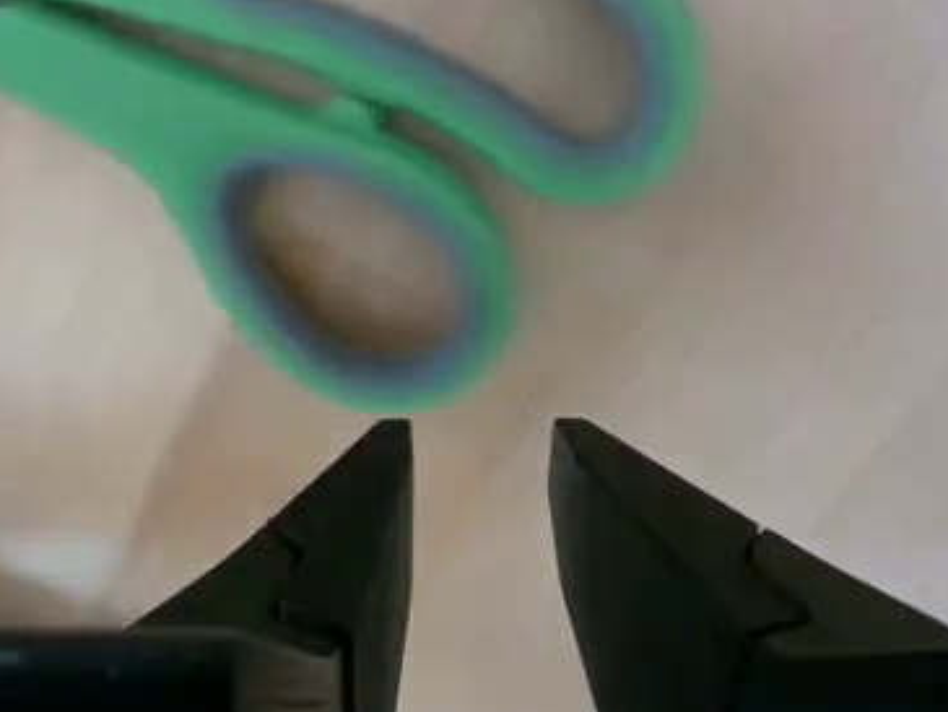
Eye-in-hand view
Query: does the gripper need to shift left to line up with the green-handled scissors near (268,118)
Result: yep
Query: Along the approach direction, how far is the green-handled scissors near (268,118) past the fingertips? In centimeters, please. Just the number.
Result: 2.4
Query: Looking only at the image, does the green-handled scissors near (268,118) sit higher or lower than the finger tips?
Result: higher
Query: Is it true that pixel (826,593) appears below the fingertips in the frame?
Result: yep
